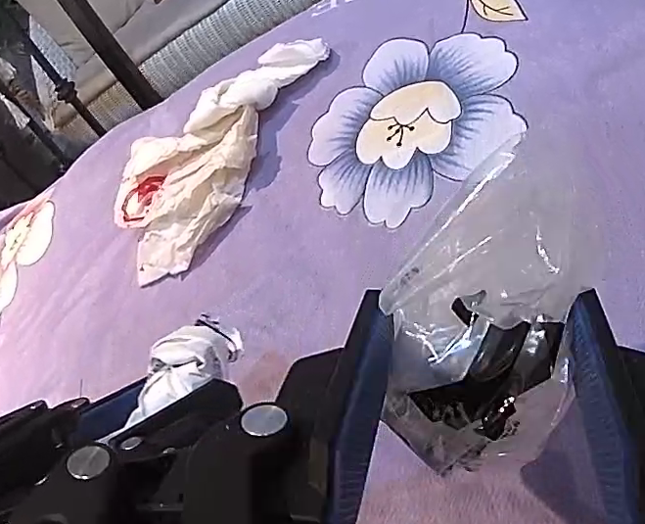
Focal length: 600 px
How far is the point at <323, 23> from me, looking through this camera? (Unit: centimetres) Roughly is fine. 43 cm
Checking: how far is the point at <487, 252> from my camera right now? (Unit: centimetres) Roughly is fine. 13 cm
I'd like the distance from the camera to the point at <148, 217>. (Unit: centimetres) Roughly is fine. 40 cm
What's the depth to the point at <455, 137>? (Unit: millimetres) 301 mm
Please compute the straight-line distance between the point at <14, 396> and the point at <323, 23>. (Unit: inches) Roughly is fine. 15 in
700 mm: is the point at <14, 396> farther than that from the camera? no
